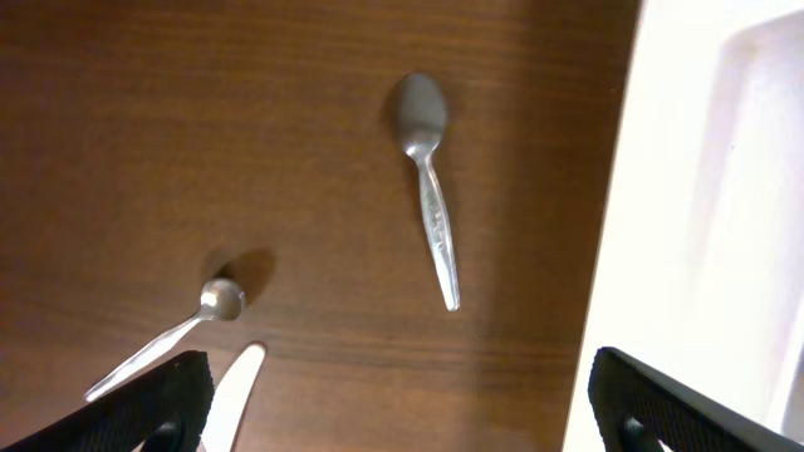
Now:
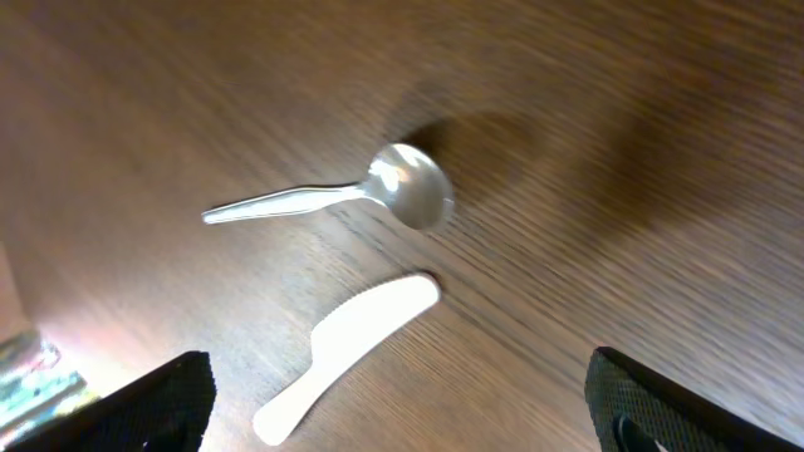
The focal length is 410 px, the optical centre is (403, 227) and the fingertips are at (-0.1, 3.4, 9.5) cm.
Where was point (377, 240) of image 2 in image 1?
[218, 341]
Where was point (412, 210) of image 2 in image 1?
[228, 311]
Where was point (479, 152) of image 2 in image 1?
[249, 271]
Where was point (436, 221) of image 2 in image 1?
[240, 313]
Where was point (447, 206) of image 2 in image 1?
[243, 303]
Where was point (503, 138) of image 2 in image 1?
[257, 260]
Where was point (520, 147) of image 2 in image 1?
[267, 261]
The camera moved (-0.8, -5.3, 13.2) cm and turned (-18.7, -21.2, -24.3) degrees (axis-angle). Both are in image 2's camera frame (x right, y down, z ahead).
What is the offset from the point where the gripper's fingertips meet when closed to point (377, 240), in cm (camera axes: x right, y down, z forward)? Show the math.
Match in image 1: (218, 341)
Lens distortion: small
With the camera's turn undone = (218, 341) rotated by (18.7, 21.2, 24.3) degrees = (379, 156)
Parallax in y = 156 - 240 = -84 px
Pixels from centre = 156 - 227 = -71 px
Depth = (focal length * move down - pixels from centre * move ahead) / parallax = (410 * (-5.3) - (-71) * 13.2) / (-84) = (-2173 - (-937.2)) / (-84) = -1235.8 / (-84) = 14.7 cm
Right of the camera = (x - centre x) * depth / focal length = (377 - 403) * 14.7 / 410 = -0.9 cm
Down from the camera = (y - centre y) * depth / focal length = (240 - 227) * 14.7 / 410 = 0.5 cm
From the fingertips = (right, down, depth) - fingertips = (-0.9, 0.5, 14.7) - (-0.1, 3.4, 9.5) = (-0.8, -2.9, 5.2) cm
Is that point where the fingertips would close? no
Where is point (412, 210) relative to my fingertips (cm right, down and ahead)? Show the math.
Match in image 1: (228, 311)
Lens distortion: small
With the camera's turn undone = (228, 311) rotated by (18.7, 21.2, 24.3) degrees = (396, 134)
Parallax in y = 134 - 210 = -76 px
Pixels from centre = 134 - 227 = -93 px
Depth = (focal length * move down - pixels from centre * move ahead) / parallax = (410 * (-5.3) - (-93) * 13.2) / (-76) = (-2173 - (-1227.6)) / (-76) = -945.4 / (-76) = 12.4 cm
Right of the camera = (x - centre x) * depth / focal length = (412 - 403) * 12.4 / 410 = 0.3 cm
Down from the camera = (y - centre y) * depth / focal length = (210 - 227) * 12.4 / 410 = -0.5 cm
From the fingertips = (right, down, depth) - fingertips = (0.3, -0.5, 12.4) - (-0.1, 3.4, 9.5) = (0.4, -3.9, 2.9) cm
Is that point where the fingertips would close? no
